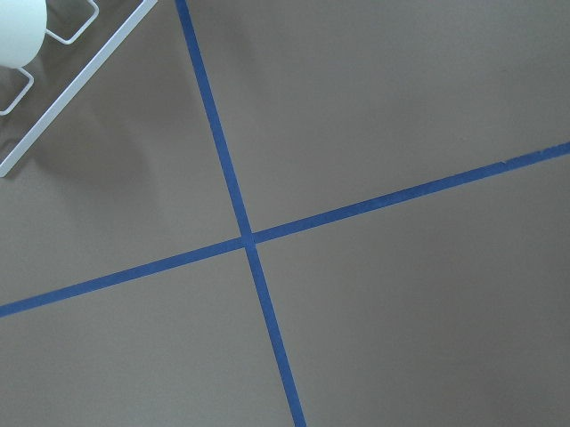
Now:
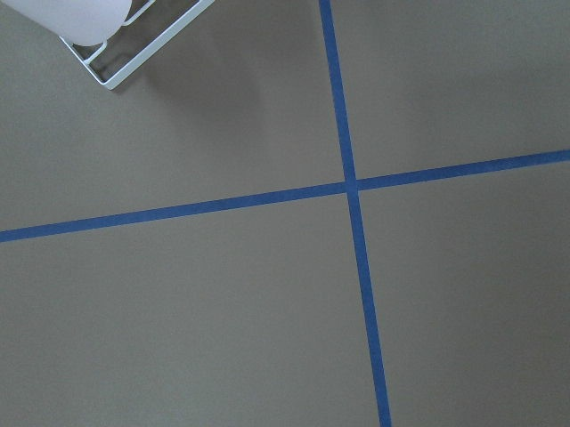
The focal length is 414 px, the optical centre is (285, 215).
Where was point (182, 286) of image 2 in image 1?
[95, 363]
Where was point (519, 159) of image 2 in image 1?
[407, 191]
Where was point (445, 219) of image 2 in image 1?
[344, 260]
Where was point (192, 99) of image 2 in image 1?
[82, 175]
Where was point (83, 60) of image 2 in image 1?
out of view
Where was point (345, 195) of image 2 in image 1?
[243, 250]
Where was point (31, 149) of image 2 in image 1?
out of view
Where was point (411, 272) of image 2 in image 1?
[319, 318]
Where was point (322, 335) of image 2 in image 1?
[240, 393]
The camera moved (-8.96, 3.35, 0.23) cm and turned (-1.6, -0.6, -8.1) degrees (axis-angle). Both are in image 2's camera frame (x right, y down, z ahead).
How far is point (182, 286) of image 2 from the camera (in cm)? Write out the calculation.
In image 1: (95, 363)
Lens distortion: small
With the camera's turn undone = (95, 363) rotated by (1.6, 0.6, 8.1) degrees = (84, 322)
Shift in x = 84 - 182 = -98 px
Pixels from centre = 84 - 285 = -201 px
Depth = (focal length × move right - pixels from centre × move ahead) / shift = (414 × (-8.96) - (-201) × 0.23) / (-98) = (-3709.44 - (-46.23)) / (-98) = -3663.21 / (-98) = 37.4 cm
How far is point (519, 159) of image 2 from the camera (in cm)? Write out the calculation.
In image 1: (407, 191)
Lens distortion: small
With the camera's turn undone = (407, 191) rotated by (1.6, 0.6, 8.1) degrees = (415, 197)
Shift in x = 415 - 519 = -104 px
Pixels from centre = 415 - 285 = 130 px
Depth = (focal length × move right - pixels from centre × move ahead) / shift = (414 × (-8.96) - 130 × 0.23) / (-104) = (-3709.44 - 29.9) / (-104) = -3739.34 / (-104) = 36.0 cm
